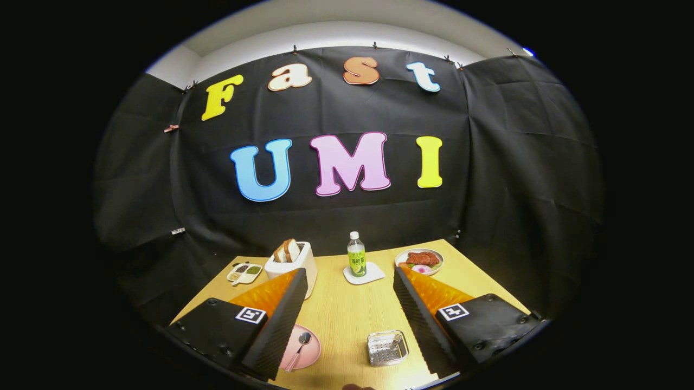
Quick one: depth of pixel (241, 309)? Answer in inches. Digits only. 2.5
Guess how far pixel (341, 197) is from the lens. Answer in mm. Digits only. 829
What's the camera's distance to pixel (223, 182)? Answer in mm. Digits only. 759
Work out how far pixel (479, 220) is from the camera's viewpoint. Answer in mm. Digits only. 873
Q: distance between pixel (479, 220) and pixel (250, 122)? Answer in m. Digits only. 1.425
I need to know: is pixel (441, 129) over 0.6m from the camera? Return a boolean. true
